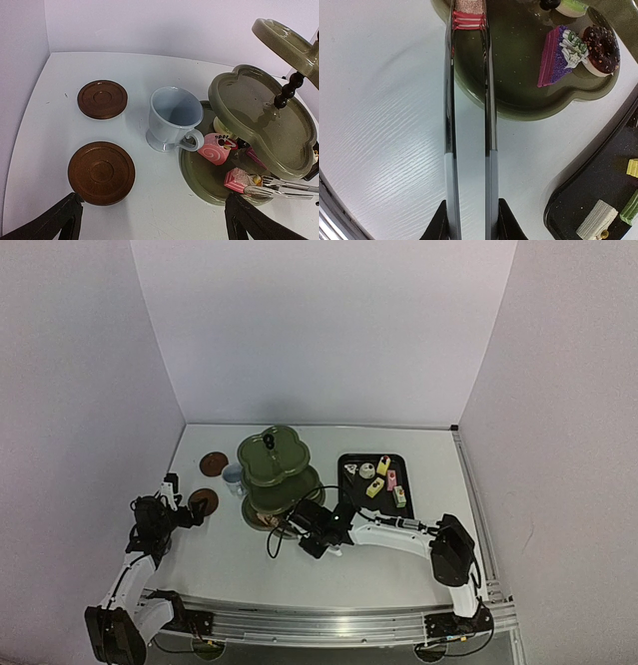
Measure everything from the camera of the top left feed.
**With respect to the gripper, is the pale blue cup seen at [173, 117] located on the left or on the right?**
right

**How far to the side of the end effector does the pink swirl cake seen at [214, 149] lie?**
107 mm to the right

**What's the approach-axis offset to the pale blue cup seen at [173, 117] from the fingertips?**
approximately 223 mm

